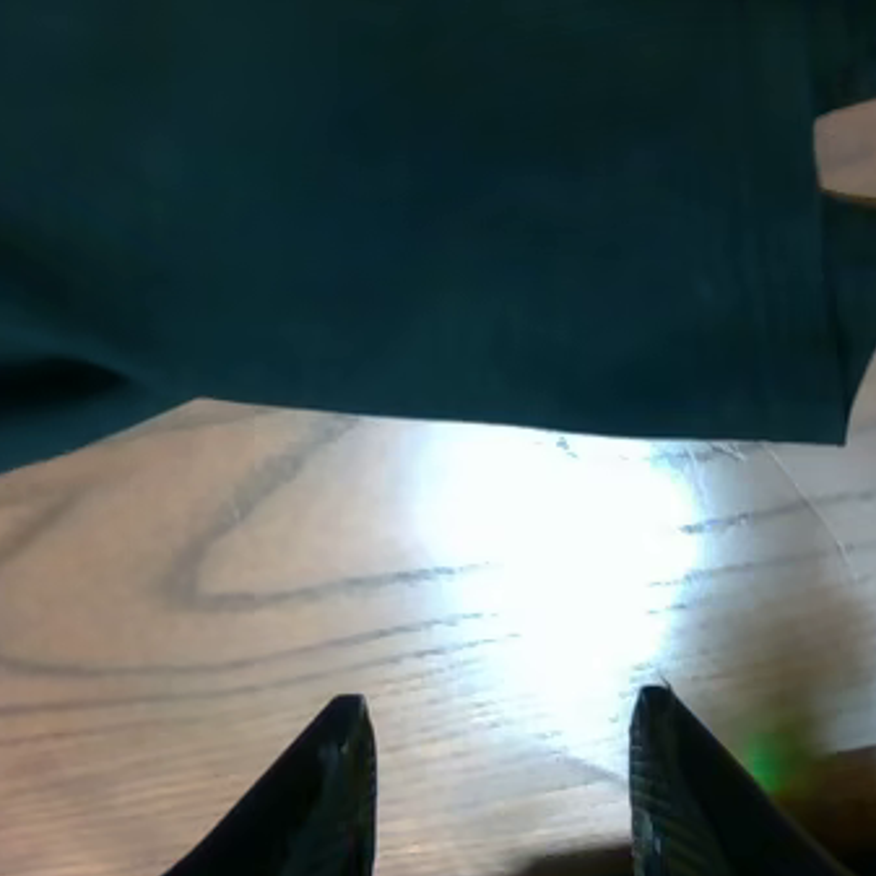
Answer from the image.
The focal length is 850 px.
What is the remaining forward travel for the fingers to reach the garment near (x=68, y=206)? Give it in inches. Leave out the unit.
6.5
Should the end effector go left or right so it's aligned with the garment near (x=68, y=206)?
left
